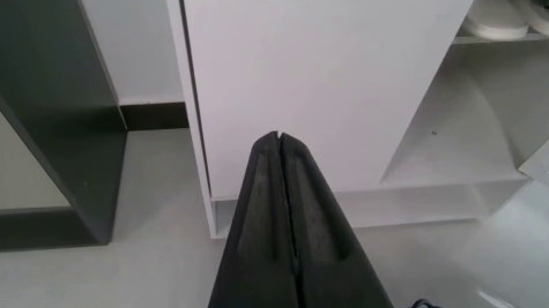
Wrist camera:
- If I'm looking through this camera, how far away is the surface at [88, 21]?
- 21.8 inches.
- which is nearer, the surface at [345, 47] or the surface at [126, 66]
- The surface at [345, 47].
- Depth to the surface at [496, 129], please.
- 23.9 inches.
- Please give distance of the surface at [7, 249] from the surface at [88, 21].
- 14.8 inches.
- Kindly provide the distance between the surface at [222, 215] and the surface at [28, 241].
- 12.0 inches.
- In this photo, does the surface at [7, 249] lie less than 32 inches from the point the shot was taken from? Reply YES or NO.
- YES.
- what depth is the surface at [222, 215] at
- 23.8 inches.
